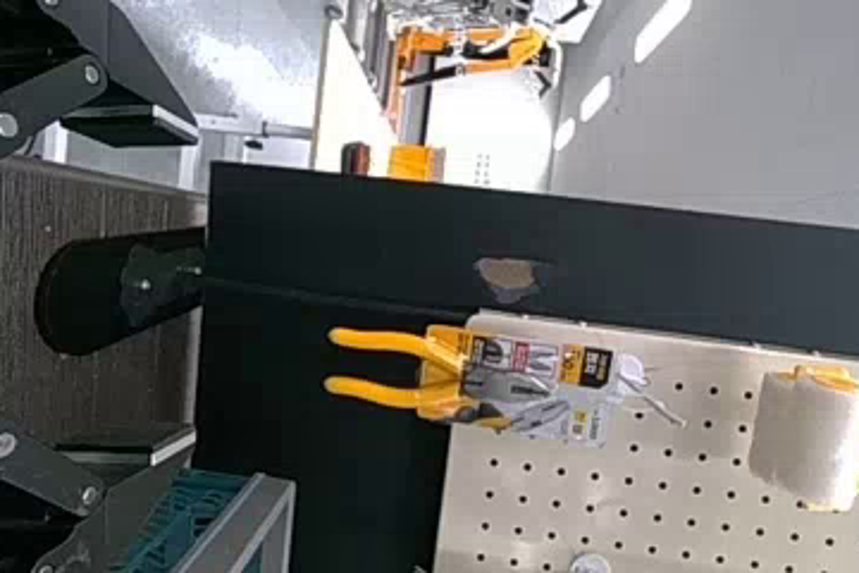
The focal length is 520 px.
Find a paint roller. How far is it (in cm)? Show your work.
Pixel: (810, 440)
Edge pixels: (839, 368), (839, 509)
Span in the image = 509 - 368 = 141 px
True span ≈ 8.9 cm
Distance from the camera = focal length × true span / span in the image = 520 × 8.9 / 141 = 32.8 cm
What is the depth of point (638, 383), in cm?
43.2
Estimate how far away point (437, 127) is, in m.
6.804
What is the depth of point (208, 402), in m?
0.528
